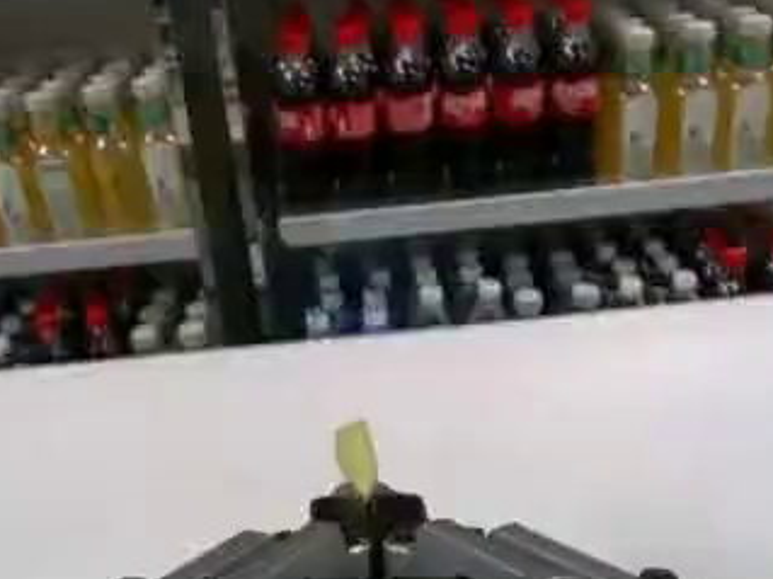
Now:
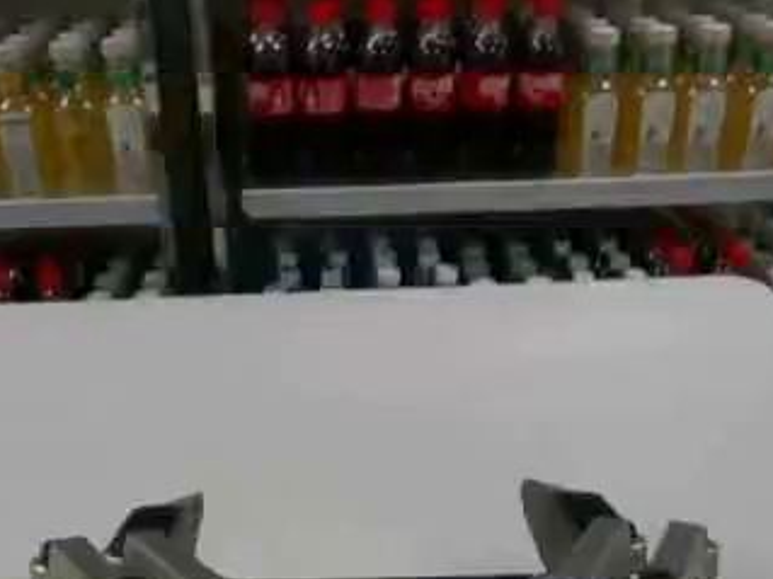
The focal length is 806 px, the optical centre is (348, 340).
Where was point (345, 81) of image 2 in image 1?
[375, 102]
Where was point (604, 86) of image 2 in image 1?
[642, 87]
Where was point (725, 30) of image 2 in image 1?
[766, 21]
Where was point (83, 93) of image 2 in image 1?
[118, 133]
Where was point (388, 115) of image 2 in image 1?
[421, 133]
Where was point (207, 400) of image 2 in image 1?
[244, 458]
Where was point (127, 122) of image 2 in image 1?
[161, 159]
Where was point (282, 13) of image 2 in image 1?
[308, 39]
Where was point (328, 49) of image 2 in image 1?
[356, 72]
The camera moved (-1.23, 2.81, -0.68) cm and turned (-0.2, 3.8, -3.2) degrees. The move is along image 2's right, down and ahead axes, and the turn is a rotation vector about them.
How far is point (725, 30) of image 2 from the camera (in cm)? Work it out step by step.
In image 1: (766, 21)
Lens distortion: small
Corrected for the turn = (766, 21) rotated by (0.2, -3.8, 3.2) degrees = (717, 50)
Shift in y = 50 - 30 = 20 px
Pixels from centre = 50 - 340 = -290 px
Depth = (focal length * move down - pixels from centre * move ahead) / shift = (806 * 2.81 - (-290) * (-0.68)) / 20 = (2264.86 - 197.2) / 20 = 2067.66 / 20 = 103.4 cm
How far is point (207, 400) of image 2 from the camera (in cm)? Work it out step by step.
In image 1: (244, 458)
Lens distortion: small
Corrected for the turn = (244, 458) rotated by (0.2, -3.8, 3.2) degrees = (183, 449)
Shift in y = 449 - 400 = 49 px
Pixels from centre = 449 - 340 = 109 px
Depth = (focal length * move down - pixels from centre * move ahead) / shift = (806 * 2.81 - 109 * (-0.68)) / 49 = (2264.86 - (-74.12)) / 49 = 2338.98 / 49 = 47.7 cm
